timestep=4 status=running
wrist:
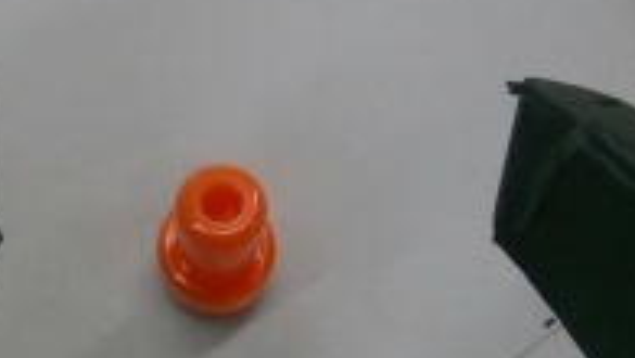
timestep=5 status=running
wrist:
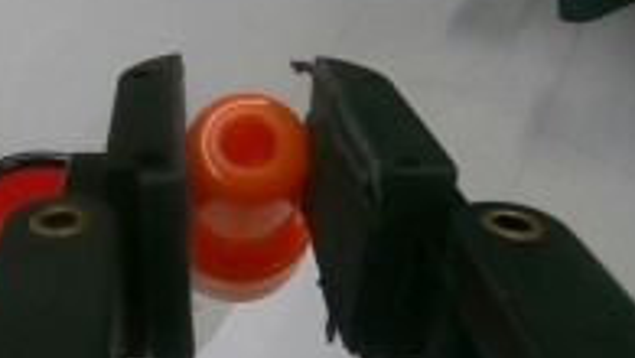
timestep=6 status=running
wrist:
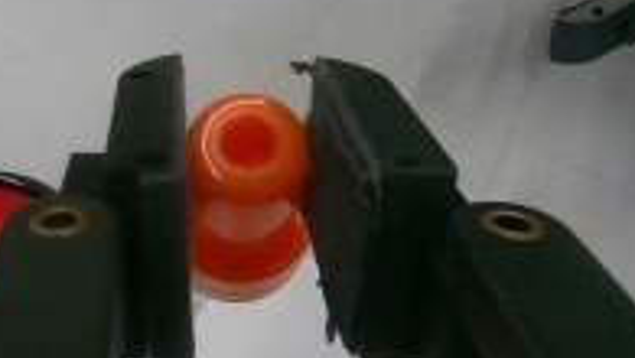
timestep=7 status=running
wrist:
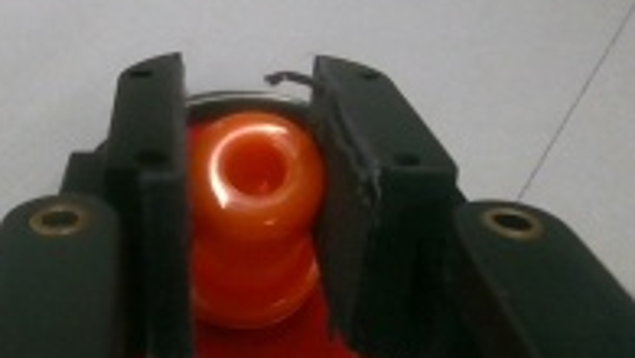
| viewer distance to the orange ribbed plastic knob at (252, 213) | 3.8 in |
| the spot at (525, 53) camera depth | 6.9 in |
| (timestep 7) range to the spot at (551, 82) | 6.7 in |
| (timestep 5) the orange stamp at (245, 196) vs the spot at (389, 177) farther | The orange stamp at (245, 196) |
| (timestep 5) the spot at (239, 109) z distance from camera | 4.3 in |
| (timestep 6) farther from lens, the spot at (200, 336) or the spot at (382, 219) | The spot at (200, 336) |
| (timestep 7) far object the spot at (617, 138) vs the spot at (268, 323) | The spot at (617, 138) |
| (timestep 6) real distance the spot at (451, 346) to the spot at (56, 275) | 1.8 in |
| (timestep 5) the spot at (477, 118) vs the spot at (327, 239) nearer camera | The spot at (327, 239) |
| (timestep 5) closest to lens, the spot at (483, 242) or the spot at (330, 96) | The spot at (483, 242) |
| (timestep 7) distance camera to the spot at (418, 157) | 3.3 in |
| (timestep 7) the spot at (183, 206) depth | 3.0 in |
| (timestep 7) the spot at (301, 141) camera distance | 4.0 in |
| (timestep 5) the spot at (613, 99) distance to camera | 13.3 in |
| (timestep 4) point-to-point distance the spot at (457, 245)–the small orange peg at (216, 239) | 2.7 in |
